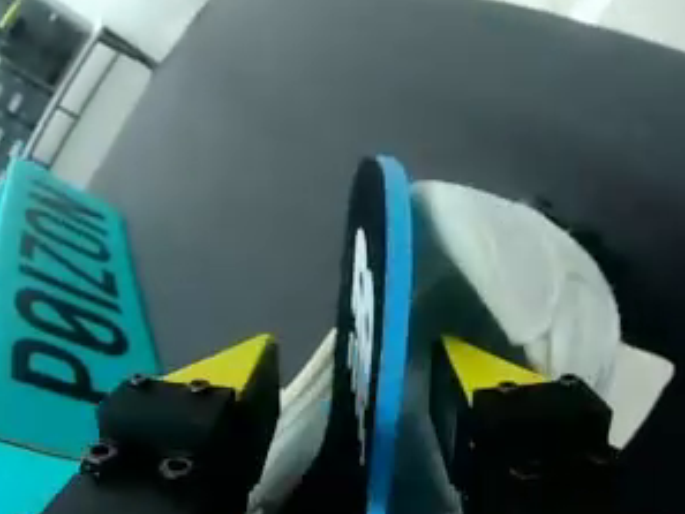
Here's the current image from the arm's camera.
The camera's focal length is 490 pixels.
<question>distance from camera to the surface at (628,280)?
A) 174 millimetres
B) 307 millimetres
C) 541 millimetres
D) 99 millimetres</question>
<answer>A</answer>
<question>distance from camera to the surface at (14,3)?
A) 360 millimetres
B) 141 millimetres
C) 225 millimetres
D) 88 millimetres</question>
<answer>C</answer>
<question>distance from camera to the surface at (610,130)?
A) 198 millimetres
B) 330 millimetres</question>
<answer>A</answer>
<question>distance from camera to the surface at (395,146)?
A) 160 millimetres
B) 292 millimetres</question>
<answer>B</answer>
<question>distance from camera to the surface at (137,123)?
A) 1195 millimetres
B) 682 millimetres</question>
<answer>B</answer>
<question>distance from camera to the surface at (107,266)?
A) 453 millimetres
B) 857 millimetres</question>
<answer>A</answer>
